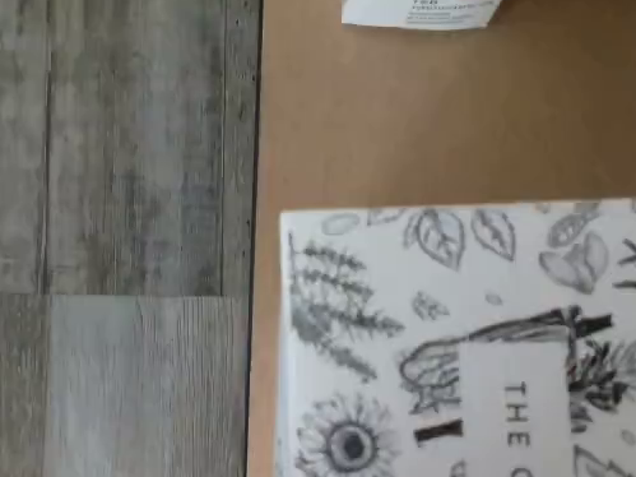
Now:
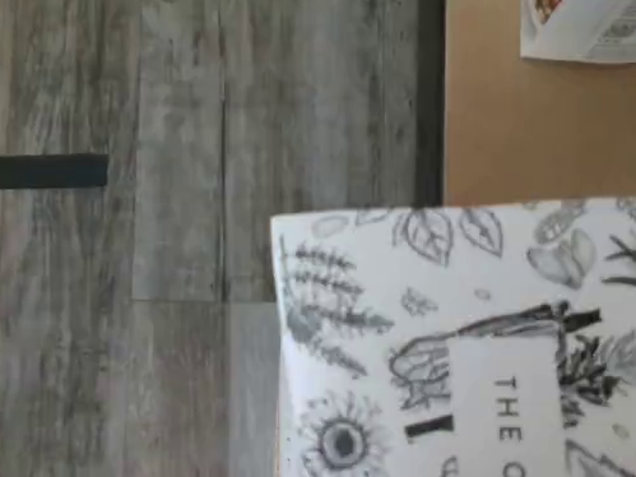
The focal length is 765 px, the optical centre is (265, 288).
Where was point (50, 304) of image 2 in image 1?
out of view
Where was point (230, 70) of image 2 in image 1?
[57, 40]
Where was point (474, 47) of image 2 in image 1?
[292, 11]
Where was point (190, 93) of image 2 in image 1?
[13, 64]
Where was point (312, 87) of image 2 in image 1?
[148, 59]
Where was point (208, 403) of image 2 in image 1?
[23, 406]
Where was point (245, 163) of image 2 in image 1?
[72, 142]
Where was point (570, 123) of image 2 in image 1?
[392, 95]
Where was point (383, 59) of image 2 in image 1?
[225, 30]
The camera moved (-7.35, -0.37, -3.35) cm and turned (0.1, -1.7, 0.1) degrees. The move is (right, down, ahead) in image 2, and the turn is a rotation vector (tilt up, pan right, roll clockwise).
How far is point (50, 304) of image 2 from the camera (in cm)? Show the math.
Same point in image 1: out of view, so can't triangulate
Depth ≈ 41.1 cm
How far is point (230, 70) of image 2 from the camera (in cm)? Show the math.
Same point in image 1: (57, 40)
Lens distortion: small
With the camera's turn undone = (57, 40) rotated by (-0.1, 1.7, -0.1) degrees = (81, 44)
Shift in x = 81 − 230 = -149 px
Pixels from centre = 81 − 265 = -184 px
Depth = (focal length × move right − pixels from centre × move ahead) / shift = (765 × (-7.35) − (-184) × (-3.35)) / (-149) = (-5622.75 − 616.4) / (-149) = -6239.15 / (-149) = 41.9 cm
